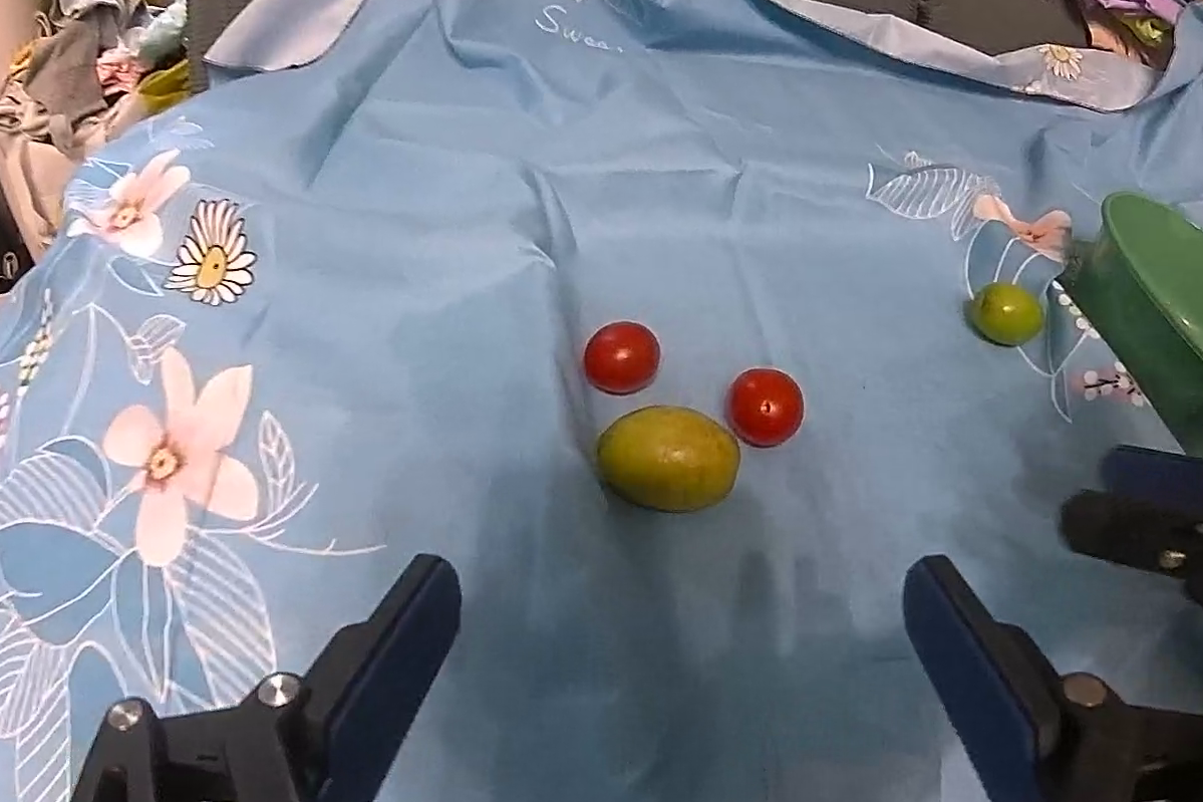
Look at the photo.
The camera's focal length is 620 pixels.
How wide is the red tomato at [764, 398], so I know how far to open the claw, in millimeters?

29 mm

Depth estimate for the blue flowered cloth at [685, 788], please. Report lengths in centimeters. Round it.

14 cm

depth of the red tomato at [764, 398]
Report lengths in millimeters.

224 mm

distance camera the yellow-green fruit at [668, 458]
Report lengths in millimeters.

190 mm

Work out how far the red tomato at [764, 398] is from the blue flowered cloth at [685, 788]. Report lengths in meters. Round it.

0.14 m

